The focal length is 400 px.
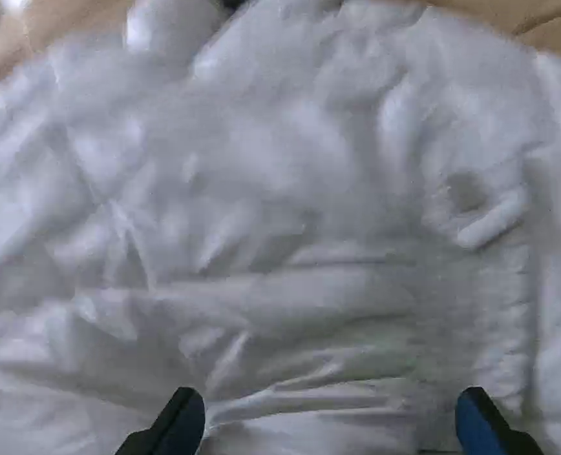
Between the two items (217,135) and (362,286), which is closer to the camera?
(362,286)

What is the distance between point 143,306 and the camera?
14.8cm

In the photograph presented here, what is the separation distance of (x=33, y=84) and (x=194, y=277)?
0.263 meters

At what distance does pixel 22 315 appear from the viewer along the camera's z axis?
0.163 metres

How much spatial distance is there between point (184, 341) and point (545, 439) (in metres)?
0.129

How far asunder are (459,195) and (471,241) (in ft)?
0.069

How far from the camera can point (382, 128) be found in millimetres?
168

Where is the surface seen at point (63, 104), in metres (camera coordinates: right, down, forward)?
(-0.154, -0.092, 0.244)

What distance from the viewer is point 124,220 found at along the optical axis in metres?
0.175

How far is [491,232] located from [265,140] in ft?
0.338

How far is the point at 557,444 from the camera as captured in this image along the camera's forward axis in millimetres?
87

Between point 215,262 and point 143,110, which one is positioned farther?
point 143,110

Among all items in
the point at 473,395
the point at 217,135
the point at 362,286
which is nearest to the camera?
the point at 473,395

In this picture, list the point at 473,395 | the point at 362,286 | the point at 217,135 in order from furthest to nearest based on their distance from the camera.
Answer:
the point at 217,135 > the point at 362,286 > the point at 473,395

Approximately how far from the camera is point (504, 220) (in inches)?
5.16

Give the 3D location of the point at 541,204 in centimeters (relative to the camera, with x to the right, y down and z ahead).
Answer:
(10.3, -1.3, 13.5)

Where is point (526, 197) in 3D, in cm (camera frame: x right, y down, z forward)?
(9.5, -1.5, 13.6)

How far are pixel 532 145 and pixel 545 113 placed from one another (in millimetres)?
29

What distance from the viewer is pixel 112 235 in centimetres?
17.2

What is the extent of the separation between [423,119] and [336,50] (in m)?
0.076

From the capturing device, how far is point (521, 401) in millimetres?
100

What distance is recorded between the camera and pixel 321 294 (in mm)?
131

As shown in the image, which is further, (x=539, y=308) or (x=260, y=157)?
(x=260, y=157)
